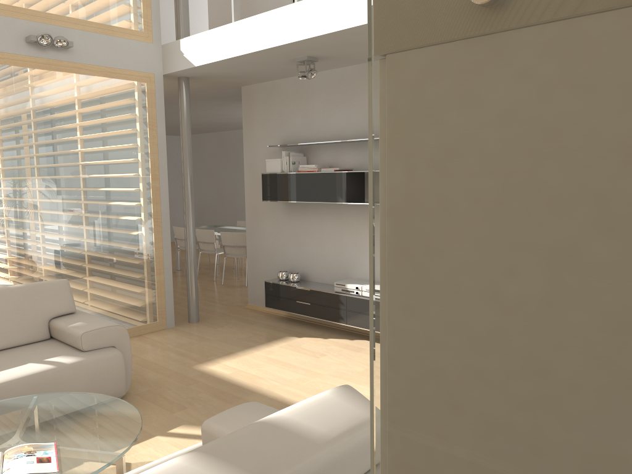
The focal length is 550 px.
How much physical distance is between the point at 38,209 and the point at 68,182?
37 centimetres

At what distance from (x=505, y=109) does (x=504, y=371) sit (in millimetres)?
158

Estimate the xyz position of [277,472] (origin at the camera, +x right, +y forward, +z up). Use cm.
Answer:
(-11, 156, -67)

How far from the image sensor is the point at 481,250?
0.34m

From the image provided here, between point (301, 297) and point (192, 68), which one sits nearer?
point (192, 68)

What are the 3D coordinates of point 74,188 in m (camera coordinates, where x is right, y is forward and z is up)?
(-2.26, 5.12, 0.45)

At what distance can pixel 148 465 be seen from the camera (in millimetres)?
2307

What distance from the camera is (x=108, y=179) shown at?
5364mm

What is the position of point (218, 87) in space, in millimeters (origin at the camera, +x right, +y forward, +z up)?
(-1176, 6580, 1799)

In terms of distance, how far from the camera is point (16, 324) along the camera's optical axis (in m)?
3.96

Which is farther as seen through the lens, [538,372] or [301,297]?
[301,297]

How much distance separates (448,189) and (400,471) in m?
0.21

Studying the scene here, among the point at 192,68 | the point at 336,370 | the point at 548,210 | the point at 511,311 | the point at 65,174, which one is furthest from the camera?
the point at 192,68

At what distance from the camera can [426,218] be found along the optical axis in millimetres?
363

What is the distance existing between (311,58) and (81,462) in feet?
12.5

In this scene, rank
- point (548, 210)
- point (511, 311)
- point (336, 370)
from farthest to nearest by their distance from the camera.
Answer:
point (336, 370)
point (511, 311)
point (548, 210)

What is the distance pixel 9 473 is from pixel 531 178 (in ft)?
8.66

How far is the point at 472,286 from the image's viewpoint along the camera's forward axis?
1.13 feet

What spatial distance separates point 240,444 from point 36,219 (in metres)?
4.06

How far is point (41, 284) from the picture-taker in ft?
13.7

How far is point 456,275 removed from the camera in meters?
0.35

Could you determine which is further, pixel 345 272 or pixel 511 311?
pixel 345 272

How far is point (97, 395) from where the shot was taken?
3194 millimetres
